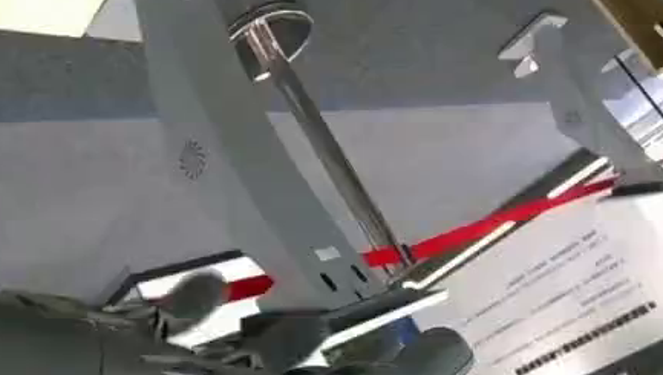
> Verify: the spot at (550,244) has smaller depth from the camera than the spot at (37,167).
no
> Verify: the spot at (348,303) has smaller depth from the camera than the spot at (530,66).
yes
> Verify: the spot at (486,91) has smaller depth from the camera than the spot at (35,150).
no
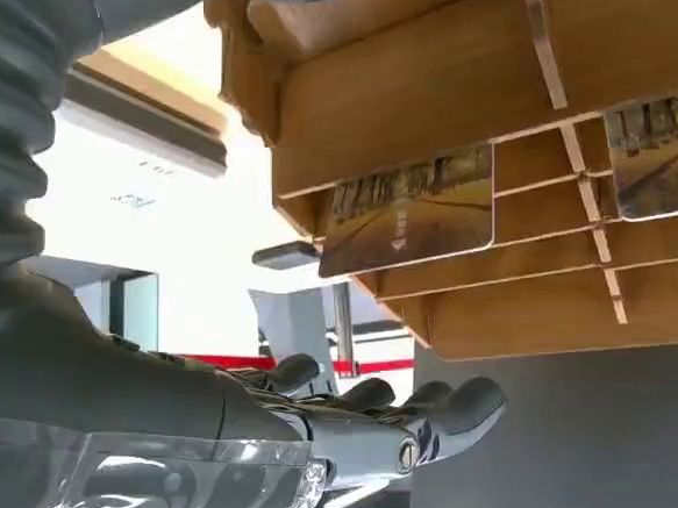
> Verify: the spot at (287,243) has smaller depth from the camera than the spot at (226,34).
no
> Verify: the spot at (237,56) has smaller depth from the camera than the spot at (520,26).
no
> Verify: the spot at (640,329) has smaller depth from the camera than the spot at (361,5).
no
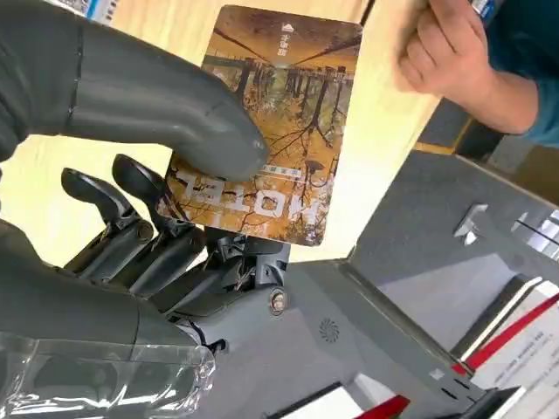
> Verify: the spot at (437,174) has smaller depth from the camera than the spot at (409,295).
yes
> Verify: the spot at (338,388) has smaller depth from the camera than the spot at (403,210).
no
> Verify: the spot at (405,369) has smaller depth from the camera than the spot at (406,214).
yes
